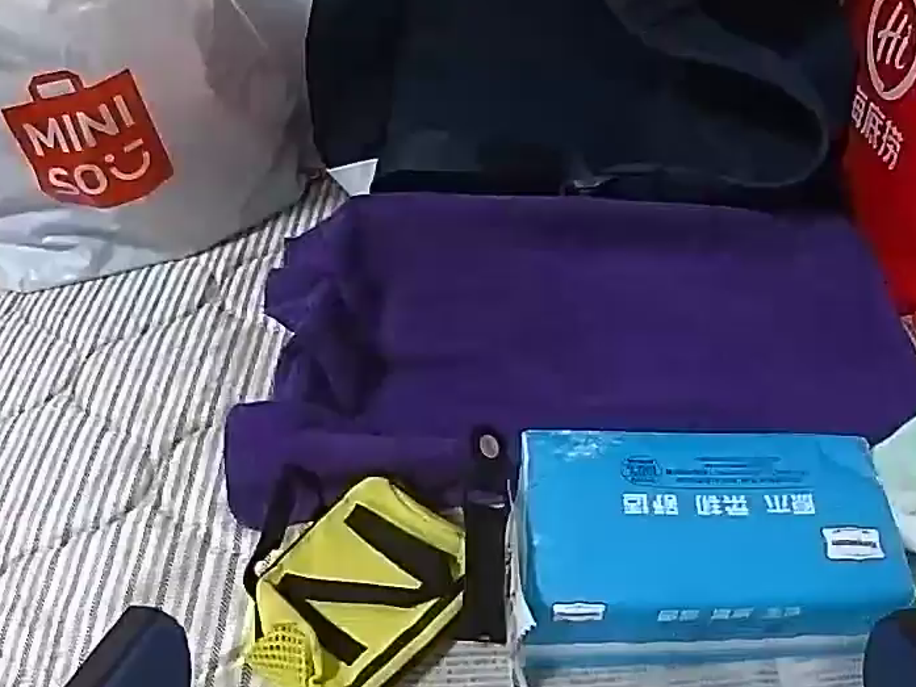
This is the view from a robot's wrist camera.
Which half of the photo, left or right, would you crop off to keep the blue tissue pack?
left
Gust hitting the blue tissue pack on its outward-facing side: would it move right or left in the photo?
left
